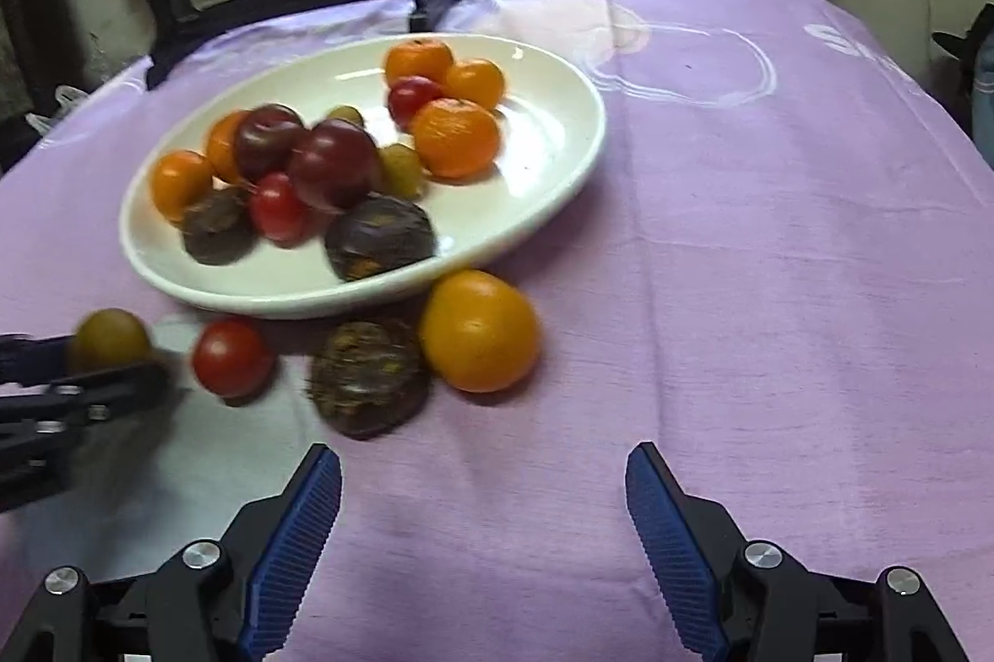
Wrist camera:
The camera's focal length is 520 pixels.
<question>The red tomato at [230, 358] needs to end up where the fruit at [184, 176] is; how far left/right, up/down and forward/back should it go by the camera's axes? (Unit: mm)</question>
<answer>Left 60 mm; up 85 mm; forward 53 mm.</answer>
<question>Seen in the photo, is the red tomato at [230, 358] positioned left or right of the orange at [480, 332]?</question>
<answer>Left.</answer>
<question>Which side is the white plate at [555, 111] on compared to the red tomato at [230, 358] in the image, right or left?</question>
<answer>Right.</answer>
